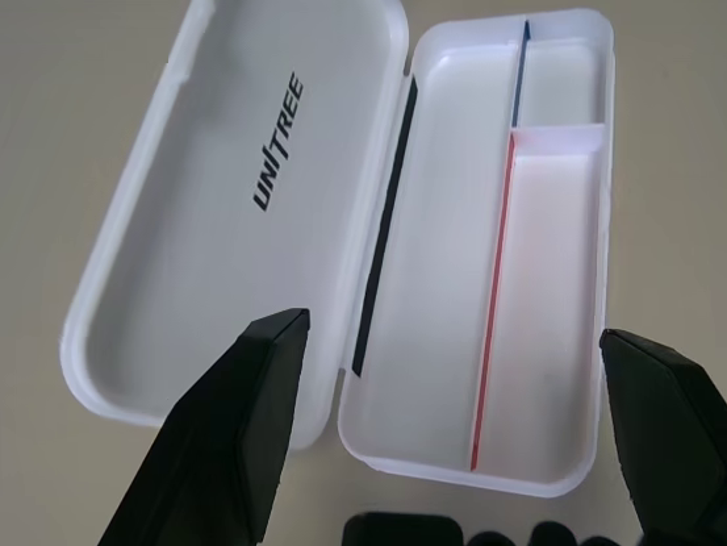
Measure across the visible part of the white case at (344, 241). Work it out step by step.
Actual span ≈ 15.8 cm
Opposite edges: (102, 230), (606, 254)
Span in the image = √((606 − 102)² + (254 − 230)²) = 505 px
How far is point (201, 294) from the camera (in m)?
0.15
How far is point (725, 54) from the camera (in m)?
0.21
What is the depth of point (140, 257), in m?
0.13
